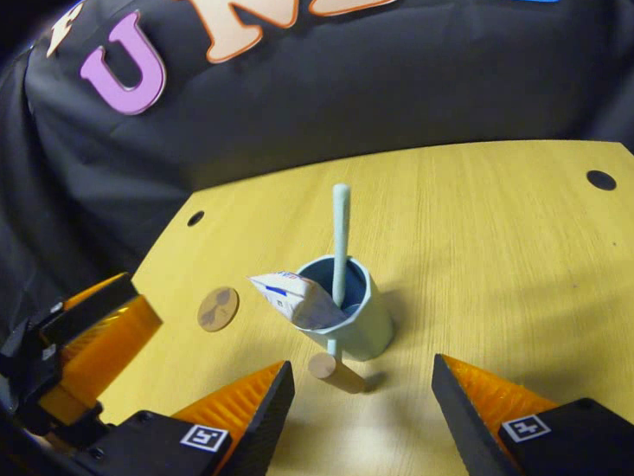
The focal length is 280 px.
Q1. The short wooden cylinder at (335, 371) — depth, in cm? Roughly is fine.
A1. Approx. 17 centimetres

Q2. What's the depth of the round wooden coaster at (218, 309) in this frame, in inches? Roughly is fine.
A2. Approx. 16 inches

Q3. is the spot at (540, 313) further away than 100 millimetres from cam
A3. Yes

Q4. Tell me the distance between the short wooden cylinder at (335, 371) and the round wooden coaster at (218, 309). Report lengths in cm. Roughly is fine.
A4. Approx. 28 centimetres

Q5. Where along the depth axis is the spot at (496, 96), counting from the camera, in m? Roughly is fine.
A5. Approx. 0.34 metres

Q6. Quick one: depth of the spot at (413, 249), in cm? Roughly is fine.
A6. Approx. 33 centimetres

